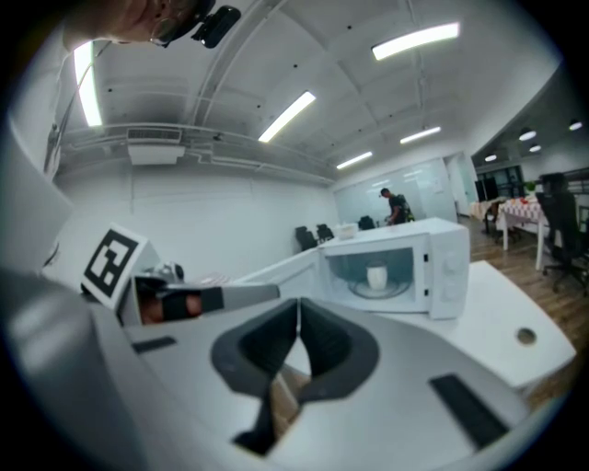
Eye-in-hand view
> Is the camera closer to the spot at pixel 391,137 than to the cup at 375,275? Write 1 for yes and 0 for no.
0
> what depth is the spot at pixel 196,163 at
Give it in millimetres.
about 2507 mm
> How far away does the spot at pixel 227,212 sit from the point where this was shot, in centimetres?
about 287.6 cm
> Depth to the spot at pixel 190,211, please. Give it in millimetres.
about 2349 mm
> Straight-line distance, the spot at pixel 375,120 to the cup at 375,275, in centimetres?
about 486.9 cm
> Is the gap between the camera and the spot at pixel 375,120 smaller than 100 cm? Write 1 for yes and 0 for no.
0
